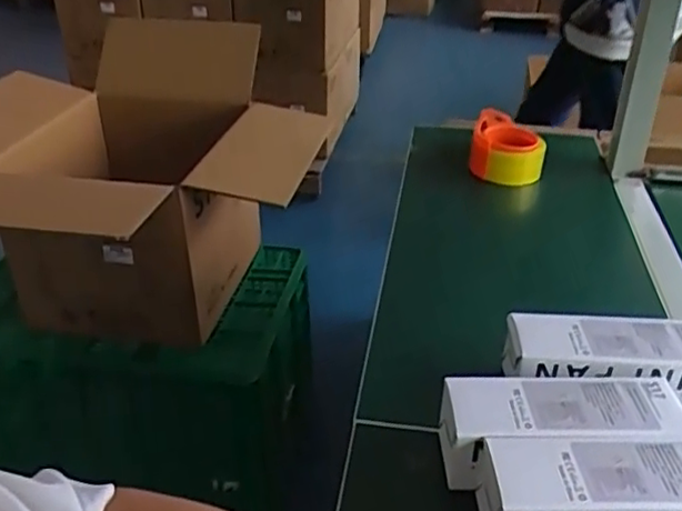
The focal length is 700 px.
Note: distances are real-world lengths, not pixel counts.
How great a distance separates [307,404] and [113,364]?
463 mm

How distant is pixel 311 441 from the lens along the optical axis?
1562mm

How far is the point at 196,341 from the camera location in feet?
4.272

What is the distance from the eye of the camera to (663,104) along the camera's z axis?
6.127 ft

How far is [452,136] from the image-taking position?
3.426ft

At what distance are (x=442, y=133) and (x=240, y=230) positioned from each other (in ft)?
1.556

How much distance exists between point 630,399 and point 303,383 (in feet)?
3.609

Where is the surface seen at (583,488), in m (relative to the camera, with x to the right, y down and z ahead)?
(0.158, 0.152, 0.457)

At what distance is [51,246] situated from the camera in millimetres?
1194

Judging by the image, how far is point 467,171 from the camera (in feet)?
3.385

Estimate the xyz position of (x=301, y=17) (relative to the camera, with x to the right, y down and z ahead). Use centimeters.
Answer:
(-13.8, -83.3, 244.9)

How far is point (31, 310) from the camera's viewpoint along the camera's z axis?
1315mm

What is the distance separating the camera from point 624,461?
474 millimetres

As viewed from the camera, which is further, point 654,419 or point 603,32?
point 603,32

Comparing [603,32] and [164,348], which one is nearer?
[164,348]

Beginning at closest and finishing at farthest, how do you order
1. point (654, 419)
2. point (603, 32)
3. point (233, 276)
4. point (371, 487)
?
point (654, 419)
point (371, 487)
point (233, 276)
point (603, 32)

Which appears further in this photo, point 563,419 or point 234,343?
point 234,343

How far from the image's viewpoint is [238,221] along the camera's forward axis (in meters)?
1.328

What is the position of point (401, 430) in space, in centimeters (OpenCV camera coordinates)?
(5.1, 14.7, 58.8)

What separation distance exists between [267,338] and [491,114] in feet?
1.733

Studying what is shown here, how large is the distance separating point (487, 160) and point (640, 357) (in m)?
0.484

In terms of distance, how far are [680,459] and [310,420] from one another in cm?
115.9

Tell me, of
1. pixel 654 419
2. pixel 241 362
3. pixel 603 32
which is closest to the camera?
pixel 654 419
